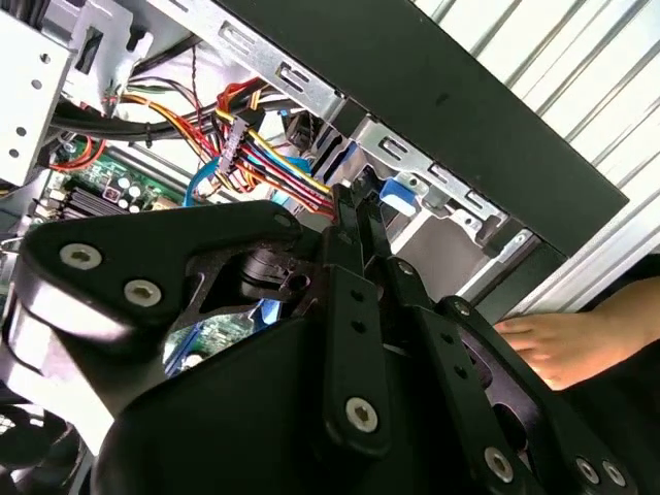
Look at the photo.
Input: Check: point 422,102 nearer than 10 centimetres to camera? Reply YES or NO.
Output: NO
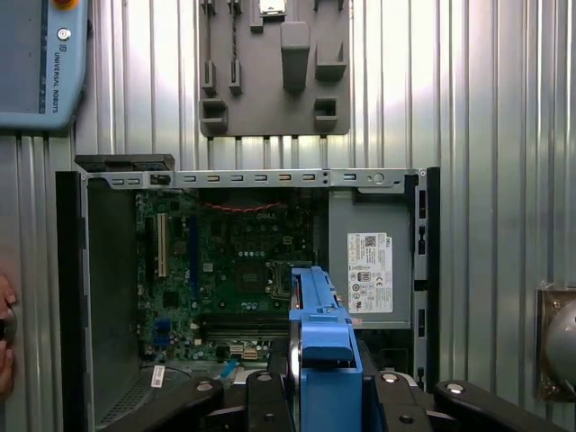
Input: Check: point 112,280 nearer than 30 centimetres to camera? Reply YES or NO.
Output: NO
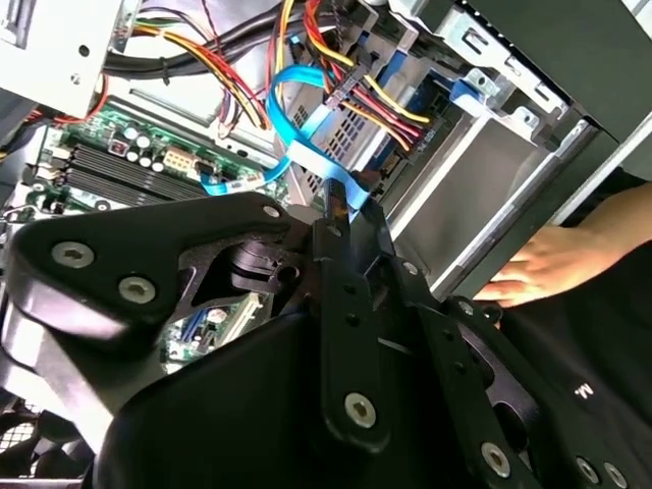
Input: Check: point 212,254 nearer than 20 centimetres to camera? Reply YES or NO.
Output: YES
